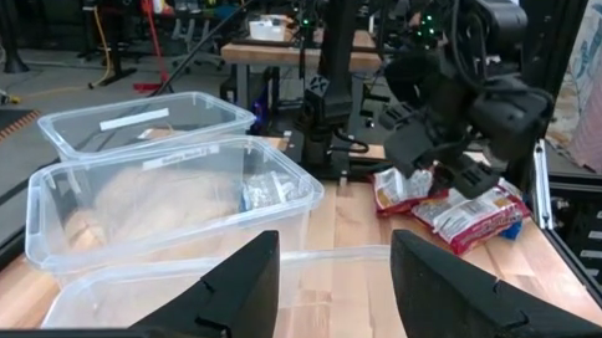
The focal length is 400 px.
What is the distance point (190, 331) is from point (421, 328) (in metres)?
0.051

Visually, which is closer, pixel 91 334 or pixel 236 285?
pixel 91 334

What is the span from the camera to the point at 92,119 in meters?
0.595

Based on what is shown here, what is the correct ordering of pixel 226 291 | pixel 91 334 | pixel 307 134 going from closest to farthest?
1. pixel 91 334
2. pixel 226 291
3. pixel 307 134

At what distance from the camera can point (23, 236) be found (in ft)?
1.767

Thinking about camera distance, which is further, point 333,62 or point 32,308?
point 333,62

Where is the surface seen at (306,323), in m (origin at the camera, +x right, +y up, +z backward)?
(0.006, -0.181, -0.465)

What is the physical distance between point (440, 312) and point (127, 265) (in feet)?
0.946

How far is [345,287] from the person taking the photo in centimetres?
51.5

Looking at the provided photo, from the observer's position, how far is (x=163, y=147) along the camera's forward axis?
1.613 ft

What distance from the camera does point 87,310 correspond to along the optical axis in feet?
0.884

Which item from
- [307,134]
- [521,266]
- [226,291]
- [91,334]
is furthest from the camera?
[307,134]

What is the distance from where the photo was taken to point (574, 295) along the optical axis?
19.81 inches

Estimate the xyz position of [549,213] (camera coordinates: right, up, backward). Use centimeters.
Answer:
(40.3, -7.2, -64.9)

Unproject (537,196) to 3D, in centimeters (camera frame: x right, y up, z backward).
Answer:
(39.2, -4.6, -66.4)

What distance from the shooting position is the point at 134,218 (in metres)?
0.526

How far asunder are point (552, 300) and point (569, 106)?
355.1 centimetres

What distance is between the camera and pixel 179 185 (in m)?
0.549

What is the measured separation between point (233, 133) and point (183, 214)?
0.135 metres

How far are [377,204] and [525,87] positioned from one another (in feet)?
0.925

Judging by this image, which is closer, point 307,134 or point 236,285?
point 236,285

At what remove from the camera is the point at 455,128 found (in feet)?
1.604

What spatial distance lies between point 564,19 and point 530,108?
283mm
